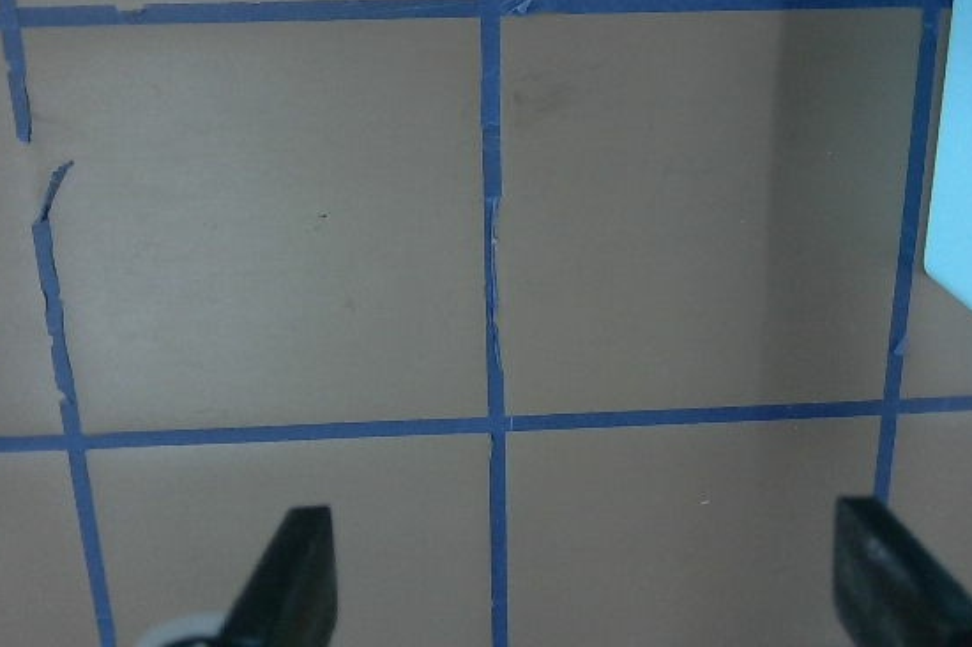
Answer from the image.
Input: distance from fingertips to the blue tape grid @ 492,6?
[A] 37.7 inches
[B] 21.8 inches
[C] 12.6 inches
Output: [C] 12.6 inches
